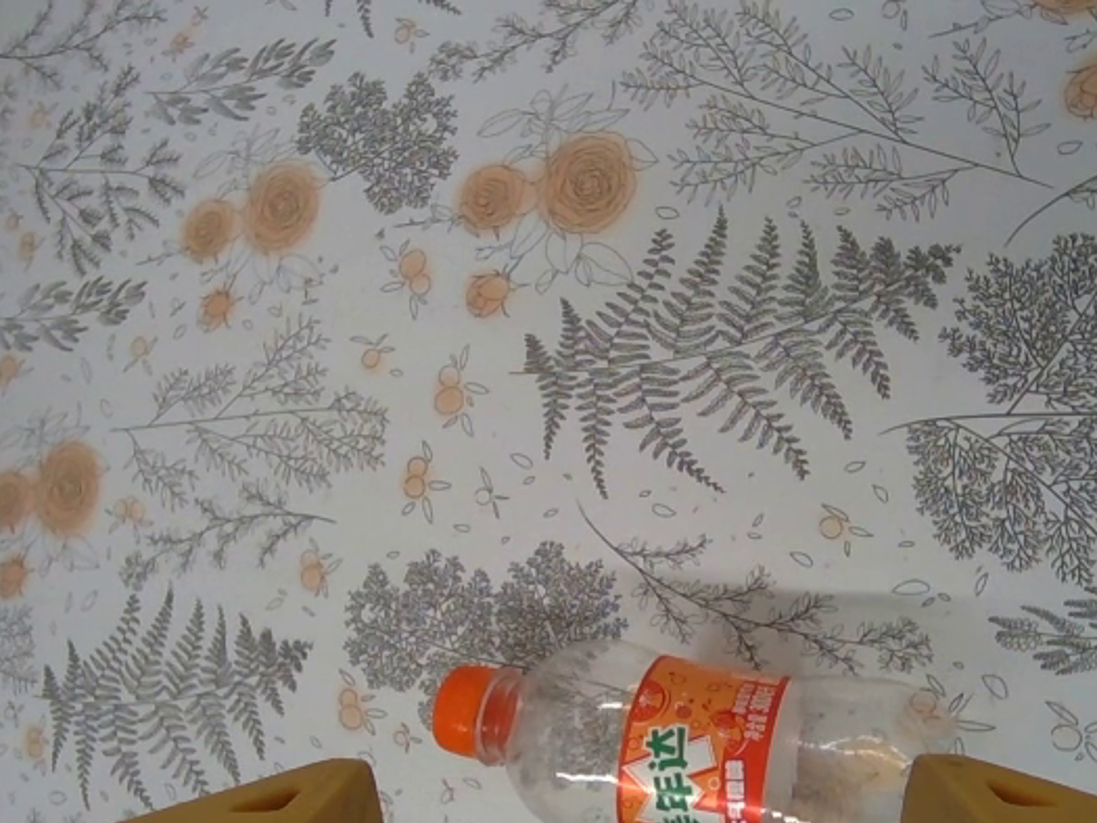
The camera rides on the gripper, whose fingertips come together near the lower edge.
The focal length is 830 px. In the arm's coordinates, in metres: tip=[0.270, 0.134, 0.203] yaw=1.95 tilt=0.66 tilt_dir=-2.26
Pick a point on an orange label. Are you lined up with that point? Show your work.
Orange label: at (703, 721)
Where the gripper would land if it went straight down: (842, 659)
Offset right in the image ≈ -0.032 m
Offset up in the image ≈ -0.013 m
Image right, in the arm's axes = (cos(yaw), sin(yaw)) = (cos(1.95), sin(1.95)) = (-0.370, 0.929)
Image up, in the arm's axes = (-sin(yaw), cos(yaw)) = (-0.929, -0.370)
Move = offset right × image right + offset up × image up = -0.032 × (-0.370, 0.929) + (-0.013) × (-0.929, -0.370) = (0.024, -0.025) m
Target = tip + move = (0.270, 0.134) + (0.024, -0.025) = (0.294, 0.109) m
Distance to move = √(0.024² + (-0.025)²) = 0.035 m
Lined up (within 0.02 m)? 0.035 ≥ 0.02, so no
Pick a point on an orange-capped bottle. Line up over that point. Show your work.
Orange-capped bottle: at (767, 773)
Where the gripper would land if it went straight down: (842, 659)
Offset right in the image ≈ -0.014 m
Offset up in the image ≈ -0.026 m
Image right, in the arm's axes = (cos(yaw), sin(yaw)) = (cos(1.95), sin(1.95)) = (-0.370, 0.929)
Image up, in the arm's axes = (-sin(yaw), cos(yaw)) = (-0.929, -0.370)
Move = offset right × image right + offset up × image up = -0.014 × (-0.370, 0.929) + (-0.026) × (-0.929, -0.370) = (0.029, -0.003) m
Target = tip + move = (0.270, 0.134) + (0.029, -0.003) = (0.299, 0.131) m
Distance to move = √(0.029² + (-0.003)²) = 0.029 m
Lined up already (within 0.02 m)? 0.029 ≥ 0.02, so no
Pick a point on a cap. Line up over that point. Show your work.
Cap: at (460, 698)
Where the gripper would land if it went straight down: (842, 659)
Offset right in the image ≈ -0.117 m
Offset up in the image ≈ -0.012 m
Image right, in the arm's axes = (cos(yaw), sin(yaw)) = (cos(1.95), sin(1.95)) = (-0.370, 0.929)
Image up, in the arm's axes = (-sin(yaw), cos(yaw)) = (-0.929, -0.370)
Move = offset right × image right + offset up × image up = -0.117 × (-0.370, 0.929) + (-0.012) × (-0.929, -0.370) = (0.054, -0.104) m
Target = tip + move = (0.270, 0.134) + (0.054, -0.104) = (0.324, 0.030) m
Distance to move = √(0.054² + (-0.104)²) = 0.117 m
Lined up already (within 0.02 m)? 0.117 ≥ 0.02, so no
